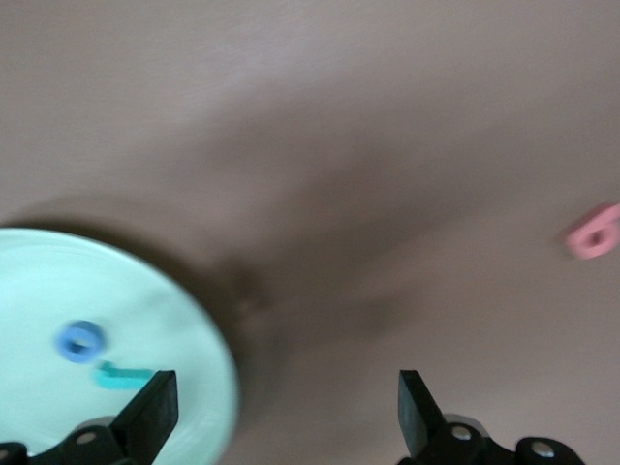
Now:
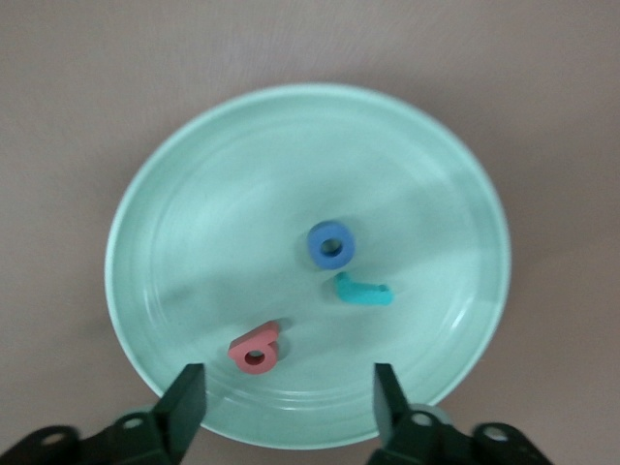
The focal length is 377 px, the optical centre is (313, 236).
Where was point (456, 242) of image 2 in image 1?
[190, 338]
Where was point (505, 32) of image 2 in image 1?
[195, 161]
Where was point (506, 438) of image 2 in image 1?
on the gripper
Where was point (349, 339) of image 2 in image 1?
hidden
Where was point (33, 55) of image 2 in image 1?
out of view
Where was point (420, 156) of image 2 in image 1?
[130, 274]
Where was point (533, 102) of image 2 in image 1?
[240, 214]
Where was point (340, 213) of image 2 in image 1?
[83, 318]
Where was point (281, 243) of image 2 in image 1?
[37, 346]
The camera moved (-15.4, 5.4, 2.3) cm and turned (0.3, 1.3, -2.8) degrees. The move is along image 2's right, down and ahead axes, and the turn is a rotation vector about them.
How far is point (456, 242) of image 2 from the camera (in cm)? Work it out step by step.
Match in image 1: (190, 338)
Lens distortion: small
Corrected for the turn = (190, 338) rotated by (-0.3, -1.3, 2.8) degrees = (175, 335)
Disparity in x = 175 − 456 = -281 px
Pixels from centre = 175 − 313 = -138 px
Depth = (focal length × move right − pixels from centre × move ahead) / disparity = (377 × (-15.4) − (-138) × 2.3) / (-281) = (-5805.8 − (-317.4)) / (-281) = -5488.4 / (-281) = 19.5 cm
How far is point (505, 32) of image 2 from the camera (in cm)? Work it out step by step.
Match in image 1: (195, 161)
Lens distortion: small
Corrected for the turn = (195, 161) rotated by (-0.3, -1.3, 2.8) degrees = (189, 157)
Disparity in x = 189 − 505 = -316 px
Pixels from centre = 189 − 313 = -124 px
Depth = (focal length × move right − pixels from centre × move ahead) / disparity = (377 × (-15.4) − (-124) × 2.3) / (-316) = (-5805.8 − (-285.2)) / (-316) = -5520.6 / (-316) = 17.5 cm
